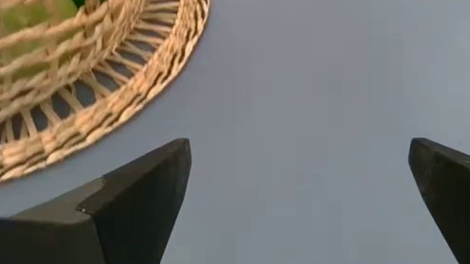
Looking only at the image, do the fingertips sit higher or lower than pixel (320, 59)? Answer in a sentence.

The fingertips are lower in the image.

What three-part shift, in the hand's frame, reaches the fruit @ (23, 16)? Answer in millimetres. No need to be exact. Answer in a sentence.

The fingertips will meet the fruit @ (23, 16) after a gripper-frame move of 135 mm left, 43 mm up and 62 mm forward.

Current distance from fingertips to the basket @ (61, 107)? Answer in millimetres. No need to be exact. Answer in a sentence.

The separation between the fingertips and the basket @ (61, 107) measures 214 mm.

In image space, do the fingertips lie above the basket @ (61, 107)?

No.

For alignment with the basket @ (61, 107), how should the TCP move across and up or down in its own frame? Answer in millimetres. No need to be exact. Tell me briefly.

Move 172 mm left and 30 mm down.

